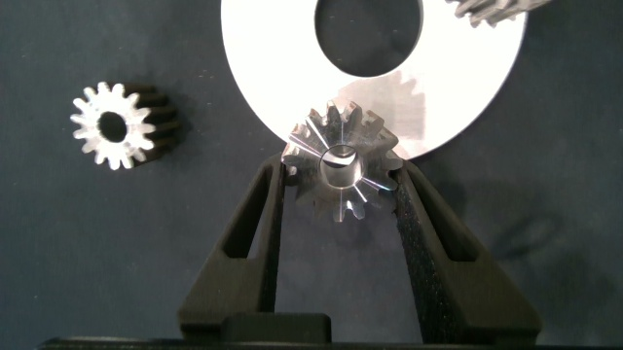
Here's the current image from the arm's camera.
Estimate how far from the lens the planetary gear @ (340, 162) is.

11.3 centimetres

Of pixel (7, 142) and pixel (450, 237), which is a longer way from the camera?

pixel (7, 142)

Between pixel (428, 300) and pixel (530, 214), which is further from where the shot was taken?

pixel (530, 214)

which one is more distant pixel (473, 282) or pixel (333, 89)

pixel (333, 89)

How far back from the lens is pixel (233, 83)?

16.6 centimetres

Could you tell me how far apart the planetary gear @ (340, 162) and pixel (473, 282) really are?

5.7 centimetres

Estimate, in the real 3D scene, the distance from pixel (333, 89) to pixel (530, 214).

12.8 centimetres

